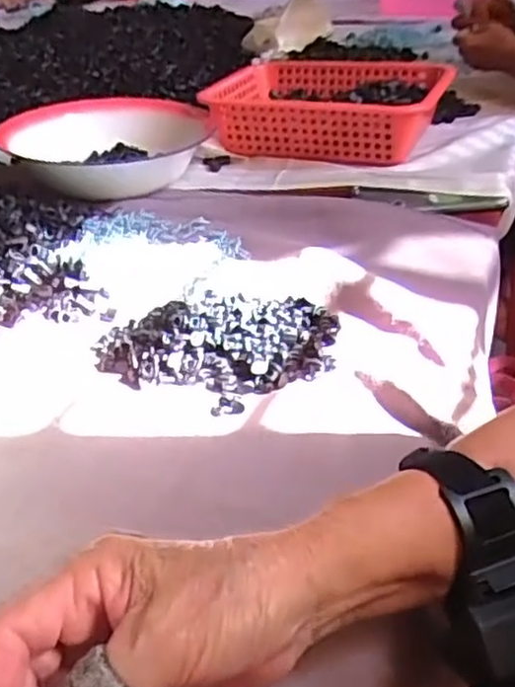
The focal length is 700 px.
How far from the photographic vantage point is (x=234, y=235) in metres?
0.737

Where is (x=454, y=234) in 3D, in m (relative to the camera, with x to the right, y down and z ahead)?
(0.200, -0.111, 0.706)

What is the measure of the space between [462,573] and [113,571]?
0.152m

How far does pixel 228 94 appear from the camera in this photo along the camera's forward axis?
39.89 inches

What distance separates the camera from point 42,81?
4.055ft

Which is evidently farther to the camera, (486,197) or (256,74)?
(256,74)

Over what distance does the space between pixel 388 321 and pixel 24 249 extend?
0.363 metres

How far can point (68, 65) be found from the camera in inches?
49.29

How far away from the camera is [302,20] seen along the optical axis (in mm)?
1573

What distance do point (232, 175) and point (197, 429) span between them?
0.520 metres

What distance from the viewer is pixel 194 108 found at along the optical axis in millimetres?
942

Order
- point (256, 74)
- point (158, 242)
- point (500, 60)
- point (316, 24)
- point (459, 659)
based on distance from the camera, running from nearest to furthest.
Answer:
point (459, 659), point (158, 242), point (256, 74), point (500, 60), point (316, 24)

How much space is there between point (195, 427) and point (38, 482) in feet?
0.351

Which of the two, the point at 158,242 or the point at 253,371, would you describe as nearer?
the point at 253,371

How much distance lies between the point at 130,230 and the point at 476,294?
1.185 feet

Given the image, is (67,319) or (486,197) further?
(486,197)

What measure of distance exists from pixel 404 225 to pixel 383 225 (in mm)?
22

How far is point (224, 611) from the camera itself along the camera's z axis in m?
0.249

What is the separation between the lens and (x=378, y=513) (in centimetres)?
30.1

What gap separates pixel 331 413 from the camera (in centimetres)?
48.5

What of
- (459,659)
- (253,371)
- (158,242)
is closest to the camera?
(459,659)

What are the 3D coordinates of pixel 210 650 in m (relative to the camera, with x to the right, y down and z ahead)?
(-0.016, 0.106, 0.245)

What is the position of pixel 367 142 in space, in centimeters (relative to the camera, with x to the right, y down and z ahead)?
(14.1, -25.8, 89.5)
